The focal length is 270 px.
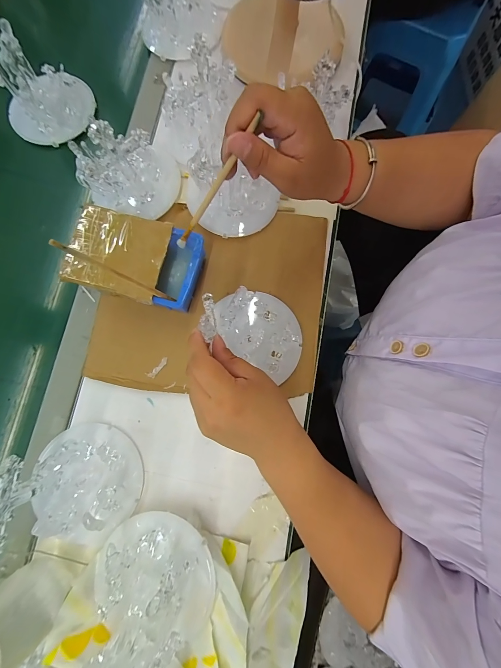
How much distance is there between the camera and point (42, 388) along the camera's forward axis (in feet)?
1.199

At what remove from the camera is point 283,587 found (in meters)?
0.310

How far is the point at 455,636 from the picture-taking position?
178 millimetres

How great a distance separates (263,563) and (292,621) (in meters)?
0.068

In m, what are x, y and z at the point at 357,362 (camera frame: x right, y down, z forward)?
(0.127, 0.034, 0.325)

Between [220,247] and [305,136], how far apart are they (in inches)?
7.75

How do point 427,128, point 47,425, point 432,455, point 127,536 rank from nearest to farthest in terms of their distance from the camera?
point 432,455 → point 127,536 → point 47,425 → point 427,128

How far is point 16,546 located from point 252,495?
0.287 meters

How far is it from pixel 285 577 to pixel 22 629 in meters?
0.254

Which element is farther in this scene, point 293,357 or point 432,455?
point 293,357

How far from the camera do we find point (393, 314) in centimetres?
28.1

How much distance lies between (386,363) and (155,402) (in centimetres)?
27.4

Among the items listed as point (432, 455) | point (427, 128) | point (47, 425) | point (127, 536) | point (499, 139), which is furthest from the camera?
point (427, 128)

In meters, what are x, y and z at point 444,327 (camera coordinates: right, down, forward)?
(0.158, -0.005, 0.223)

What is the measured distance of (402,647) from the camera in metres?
0.216

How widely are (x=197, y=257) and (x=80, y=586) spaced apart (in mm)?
377

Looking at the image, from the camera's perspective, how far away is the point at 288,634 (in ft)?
0.991

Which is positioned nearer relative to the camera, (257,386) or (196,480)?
(257,386)

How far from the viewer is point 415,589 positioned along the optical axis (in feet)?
0.705

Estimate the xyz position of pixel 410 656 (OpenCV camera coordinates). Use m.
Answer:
(0.123, 0.248, 0.211)

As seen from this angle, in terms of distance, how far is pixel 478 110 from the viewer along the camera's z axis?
103.5 centimetres

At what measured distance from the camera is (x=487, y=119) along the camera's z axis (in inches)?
40.68

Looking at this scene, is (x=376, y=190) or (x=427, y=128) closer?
(x=376, y=190)
